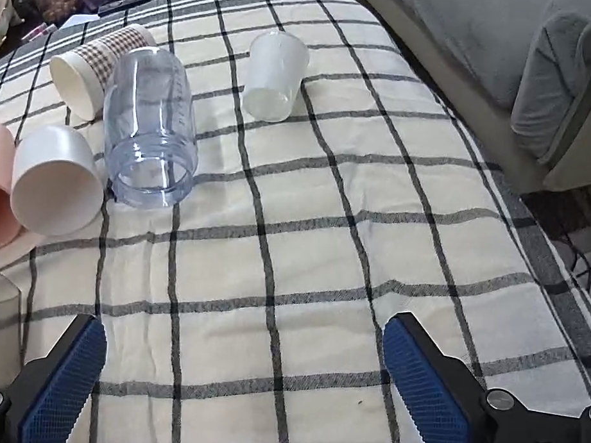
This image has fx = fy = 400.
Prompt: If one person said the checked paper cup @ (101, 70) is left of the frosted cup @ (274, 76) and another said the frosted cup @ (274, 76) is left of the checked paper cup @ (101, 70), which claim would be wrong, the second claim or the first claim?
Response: the second claim

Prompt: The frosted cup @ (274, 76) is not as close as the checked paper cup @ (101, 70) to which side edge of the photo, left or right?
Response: left

